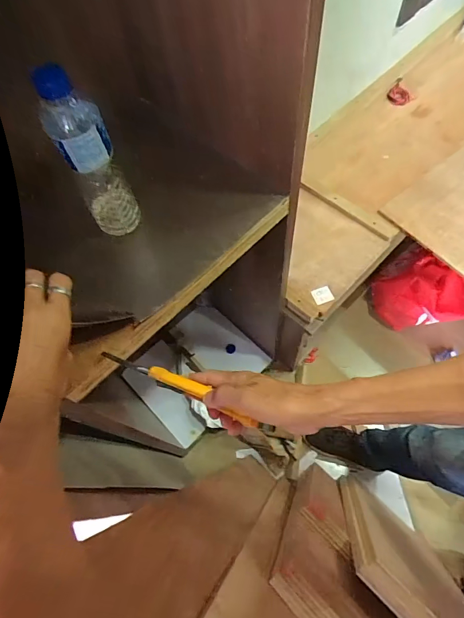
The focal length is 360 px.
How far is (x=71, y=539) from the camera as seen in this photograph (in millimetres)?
190

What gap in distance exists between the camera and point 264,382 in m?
0.366

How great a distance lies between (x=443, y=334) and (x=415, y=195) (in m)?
0.574

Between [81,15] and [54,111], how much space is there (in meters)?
0.225

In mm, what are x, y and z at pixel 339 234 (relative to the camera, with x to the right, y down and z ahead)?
(304, -210, 1027)

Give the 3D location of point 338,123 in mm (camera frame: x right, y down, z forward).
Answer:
(330, -576, 1133)

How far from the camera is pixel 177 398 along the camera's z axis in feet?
3.995

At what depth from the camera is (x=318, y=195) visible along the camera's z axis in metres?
1.066

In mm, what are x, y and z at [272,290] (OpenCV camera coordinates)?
(113, -50, 1016)

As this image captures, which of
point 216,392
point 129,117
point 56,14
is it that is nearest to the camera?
point 216,392

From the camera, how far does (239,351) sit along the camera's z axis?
1.280m

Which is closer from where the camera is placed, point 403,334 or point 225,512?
point 225,512

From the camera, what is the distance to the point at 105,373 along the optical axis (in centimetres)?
46.0

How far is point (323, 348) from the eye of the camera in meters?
1.325

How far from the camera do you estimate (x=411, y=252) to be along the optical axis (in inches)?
51.10

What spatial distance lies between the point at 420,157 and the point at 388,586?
112.0 centimetres

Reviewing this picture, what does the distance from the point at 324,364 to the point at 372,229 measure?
512 millimetres

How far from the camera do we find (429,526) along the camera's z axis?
110.9 centimetres

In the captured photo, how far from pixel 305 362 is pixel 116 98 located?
3.239ft

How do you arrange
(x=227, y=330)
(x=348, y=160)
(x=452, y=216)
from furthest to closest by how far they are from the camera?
(x=227, y=330) > (x=348, y=160) > (x=452, y=216)

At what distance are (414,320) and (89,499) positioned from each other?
1181mm

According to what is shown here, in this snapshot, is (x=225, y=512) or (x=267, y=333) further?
(x=267, y=333)

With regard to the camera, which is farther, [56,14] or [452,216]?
[452,216]
